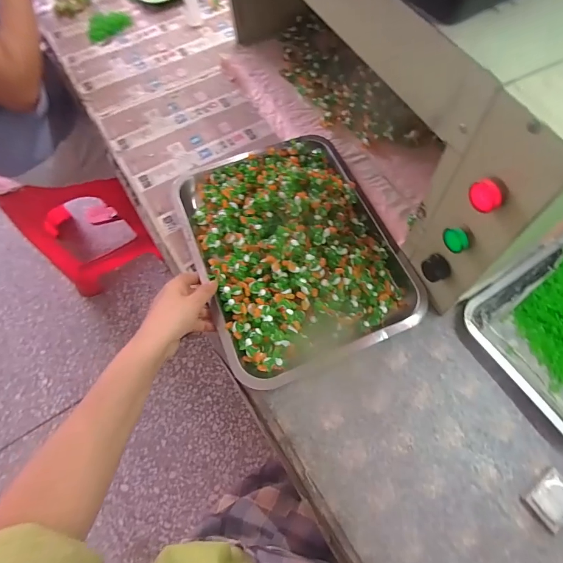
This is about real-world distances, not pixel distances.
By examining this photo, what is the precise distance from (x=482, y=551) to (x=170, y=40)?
0.950m

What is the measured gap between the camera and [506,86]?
242 mm

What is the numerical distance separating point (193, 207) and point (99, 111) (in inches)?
11.29

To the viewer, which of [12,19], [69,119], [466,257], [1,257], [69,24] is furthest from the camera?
[1,257]

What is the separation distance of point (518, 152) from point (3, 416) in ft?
5.000

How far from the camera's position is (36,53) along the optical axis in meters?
0.744

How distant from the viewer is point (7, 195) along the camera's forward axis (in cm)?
98.6

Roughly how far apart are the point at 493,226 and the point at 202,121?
525mm

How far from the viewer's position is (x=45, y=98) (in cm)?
82.8

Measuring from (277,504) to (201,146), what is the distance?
1.809 ft

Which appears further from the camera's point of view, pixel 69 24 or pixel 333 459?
pixel 69 24

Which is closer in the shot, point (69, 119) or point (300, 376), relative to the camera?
point (300, 376)

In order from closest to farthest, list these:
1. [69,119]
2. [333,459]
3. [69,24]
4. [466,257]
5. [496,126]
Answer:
[496,126] → [466,257] → [333,459] → [69,24] → [69,119]

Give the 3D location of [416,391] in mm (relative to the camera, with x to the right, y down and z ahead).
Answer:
(165, 133, 424)

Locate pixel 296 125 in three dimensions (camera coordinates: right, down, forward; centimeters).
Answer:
(2.8, -26.7, 61.8)

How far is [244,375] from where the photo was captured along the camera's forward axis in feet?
1.439

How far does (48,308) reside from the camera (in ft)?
4.446

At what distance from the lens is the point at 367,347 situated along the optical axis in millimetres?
441

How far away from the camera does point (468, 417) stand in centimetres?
40.6

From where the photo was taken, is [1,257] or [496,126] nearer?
[496,126]

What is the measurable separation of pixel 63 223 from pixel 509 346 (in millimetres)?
1508

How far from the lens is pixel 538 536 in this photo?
35.0 centimetres

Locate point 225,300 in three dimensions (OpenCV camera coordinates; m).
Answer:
(-0.069, 0.025, 0.469)
